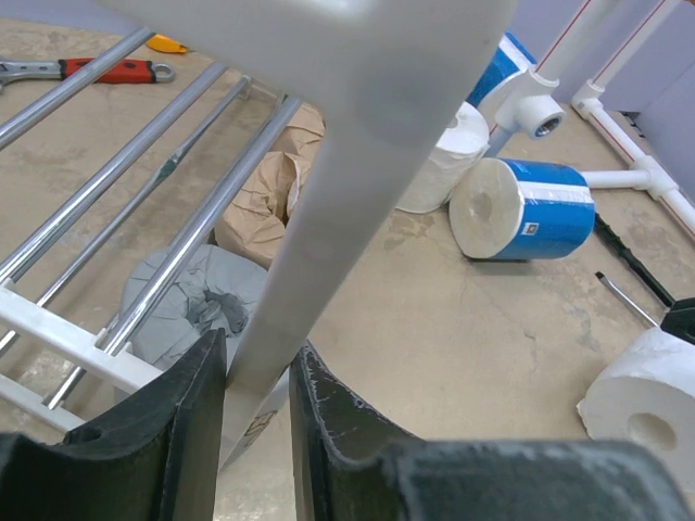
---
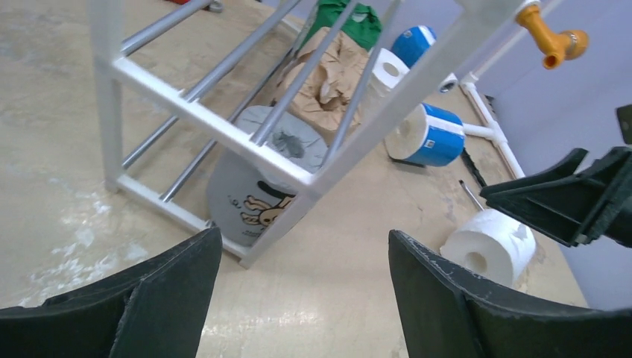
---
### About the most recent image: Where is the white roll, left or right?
right

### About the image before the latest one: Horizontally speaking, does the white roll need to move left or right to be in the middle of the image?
left

